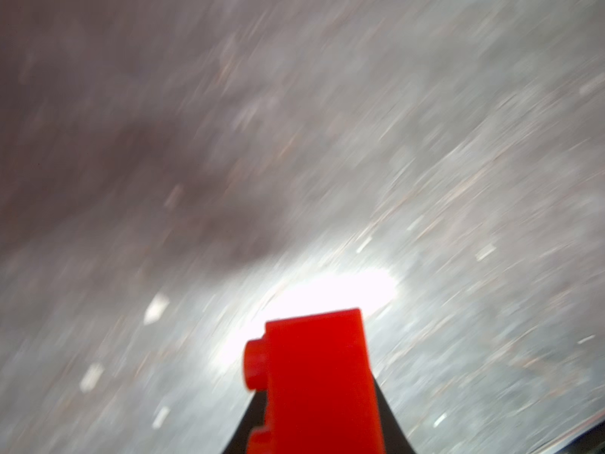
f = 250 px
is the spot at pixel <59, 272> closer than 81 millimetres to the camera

No.

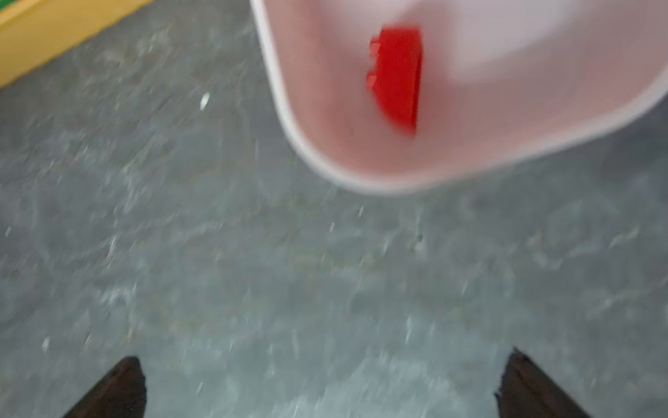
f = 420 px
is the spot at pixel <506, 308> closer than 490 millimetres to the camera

Yes.

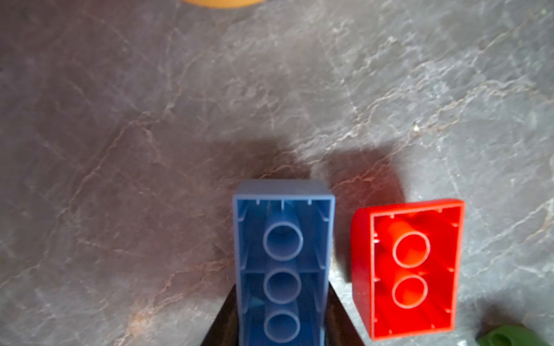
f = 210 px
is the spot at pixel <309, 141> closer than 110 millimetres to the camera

Yes.

